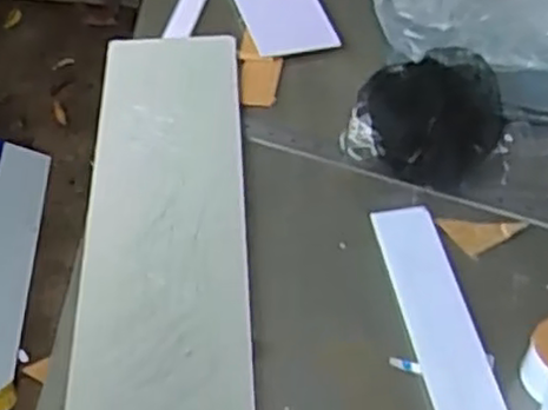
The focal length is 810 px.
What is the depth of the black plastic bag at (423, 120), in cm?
78.5
